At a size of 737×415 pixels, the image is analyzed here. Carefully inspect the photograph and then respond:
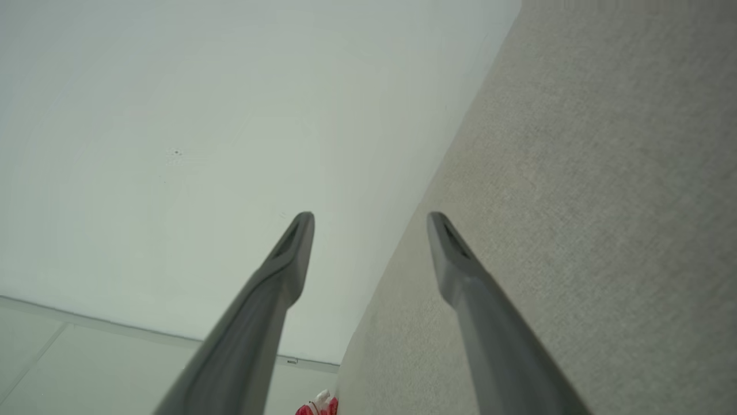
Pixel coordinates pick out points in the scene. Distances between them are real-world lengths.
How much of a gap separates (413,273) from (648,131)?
29.7cm

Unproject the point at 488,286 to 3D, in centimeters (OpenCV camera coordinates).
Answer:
(3.2, 2.1, 7.3)

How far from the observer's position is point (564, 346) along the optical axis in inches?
6.50

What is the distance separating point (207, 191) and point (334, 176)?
33.2 cm

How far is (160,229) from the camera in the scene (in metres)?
0.782

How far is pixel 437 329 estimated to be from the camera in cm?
29.3

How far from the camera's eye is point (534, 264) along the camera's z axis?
200 millimetres

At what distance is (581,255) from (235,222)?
76.5 cm

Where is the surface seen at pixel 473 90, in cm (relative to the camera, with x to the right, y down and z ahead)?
(21.3, -22.8, 55.9)

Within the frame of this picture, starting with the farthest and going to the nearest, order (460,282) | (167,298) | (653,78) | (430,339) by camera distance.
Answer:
(167,298) → (430,339) → (653,78) → (460,282)

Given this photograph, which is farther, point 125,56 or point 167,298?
point 167,298

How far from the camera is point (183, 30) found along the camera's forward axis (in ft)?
1.719

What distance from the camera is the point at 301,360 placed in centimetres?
109.7

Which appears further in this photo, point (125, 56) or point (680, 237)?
point (125, 56)

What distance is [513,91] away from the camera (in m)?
0.290

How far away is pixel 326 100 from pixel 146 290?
89.4 cm

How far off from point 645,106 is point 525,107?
0.365ft

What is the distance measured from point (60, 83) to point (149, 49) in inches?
9.93

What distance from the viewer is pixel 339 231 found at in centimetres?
75.7

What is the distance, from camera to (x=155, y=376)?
89.7cm

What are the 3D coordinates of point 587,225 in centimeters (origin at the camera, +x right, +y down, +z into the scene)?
(13.8, 1.3, 17.2)

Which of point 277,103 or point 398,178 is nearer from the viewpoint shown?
point 277,103

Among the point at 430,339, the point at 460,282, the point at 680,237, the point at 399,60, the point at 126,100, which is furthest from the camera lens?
the point at 126,100
